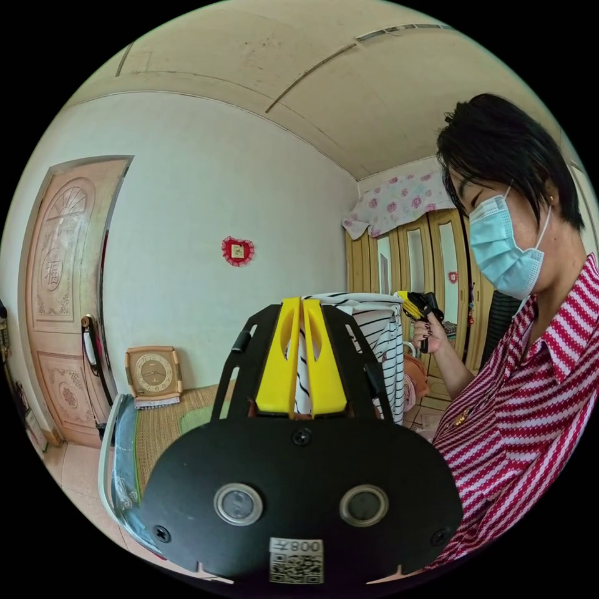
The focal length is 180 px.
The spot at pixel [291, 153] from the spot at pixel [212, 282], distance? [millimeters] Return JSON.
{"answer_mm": 2169}

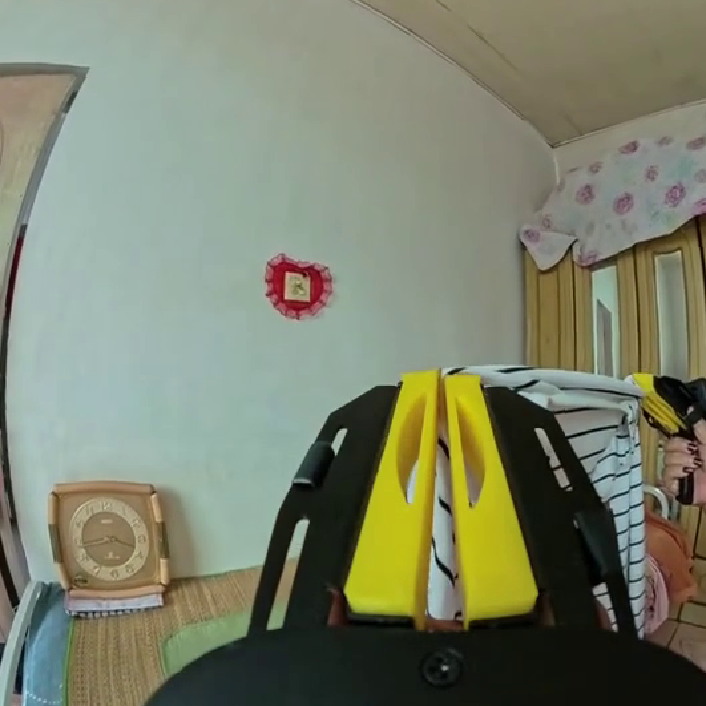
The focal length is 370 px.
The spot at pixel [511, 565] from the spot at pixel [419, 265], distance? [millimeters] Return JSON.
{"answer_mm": 2213}

